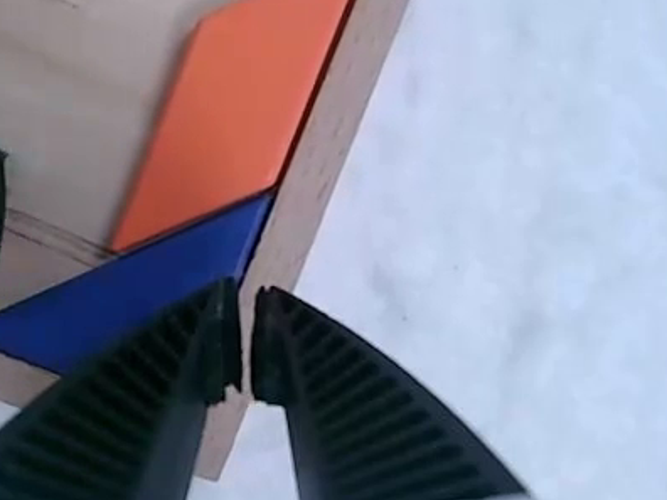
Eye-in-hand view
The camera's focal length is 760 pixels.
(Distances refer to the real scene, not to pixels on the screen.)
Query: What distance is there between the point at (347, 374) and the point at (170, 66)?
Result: 3.1in
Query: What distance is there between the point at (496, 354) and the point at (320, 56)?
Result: 2.9in
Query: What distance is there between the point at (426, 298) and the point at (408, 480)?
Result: 3.0in
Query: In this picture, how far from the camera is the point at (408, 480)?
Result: 3.5in
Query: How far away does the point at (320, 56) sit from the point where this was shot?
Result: 5.6in
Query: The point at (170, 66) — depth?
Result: 5.9in
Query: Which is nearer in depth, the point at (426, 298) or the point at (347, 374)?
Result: the point at (347, 374)
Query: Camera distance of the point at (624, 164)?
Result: 6.4in
